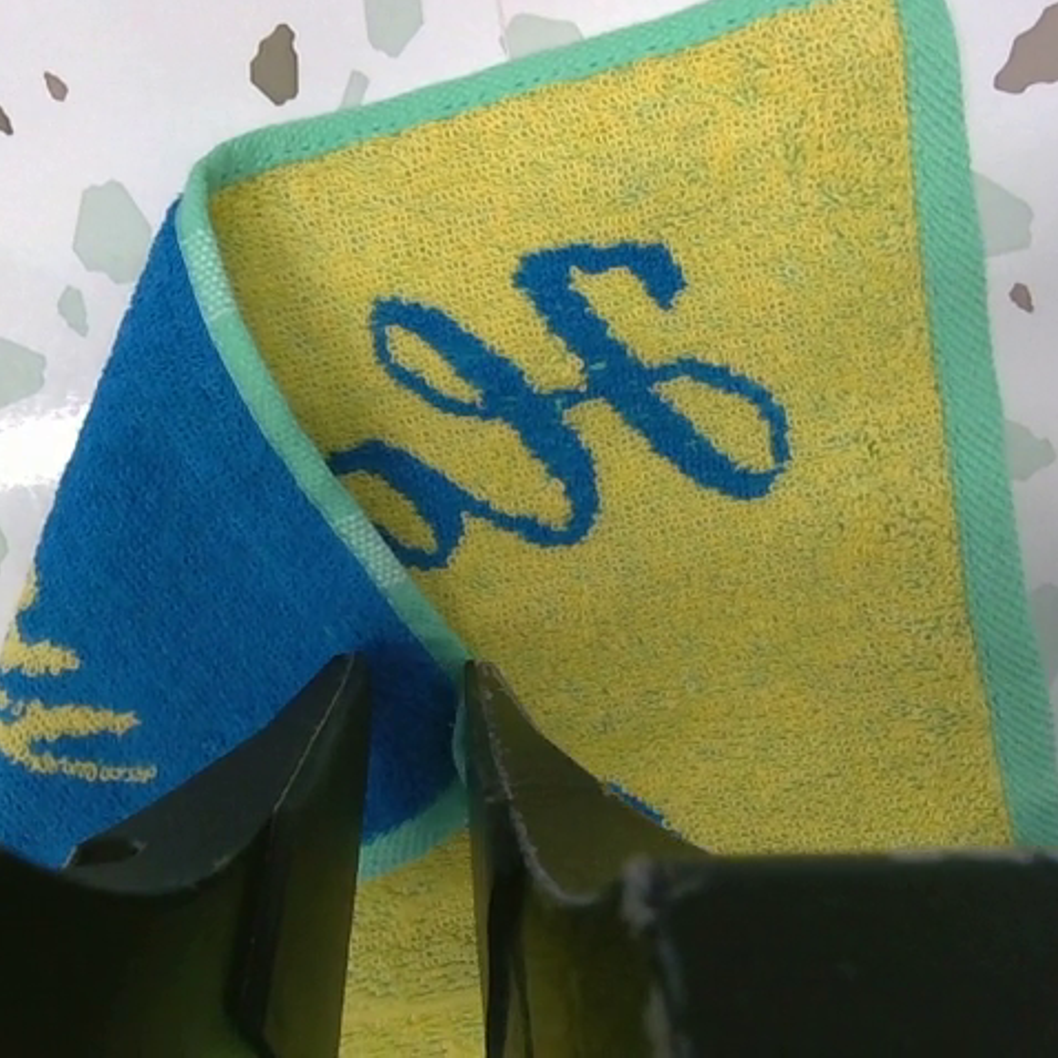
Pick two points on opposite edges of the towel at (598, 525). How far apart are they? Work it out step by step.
Actual size ≈ 16.9 cm
Edges: (20, 607), (1004, 468)
Size in the image = √((1004 − 20)² + (607 − 468)²) = 994 px
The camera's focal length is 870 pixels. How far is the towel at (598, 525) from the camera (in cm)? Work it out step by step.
Distance = focal length × actual size ÷ size in the image = 870 × 16.9 ÷ 994 = 14.8 cm
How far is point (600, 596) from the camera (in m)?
0.152
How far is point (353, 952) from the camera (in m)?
0.162
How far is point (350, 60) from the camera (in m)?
0.144
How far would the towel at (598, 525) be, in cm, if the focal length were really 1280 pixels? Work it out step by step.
Distance = focal length × actual size ÷ size in the image = 1280 × 16.9 ÷ 994 = 21.8 cm
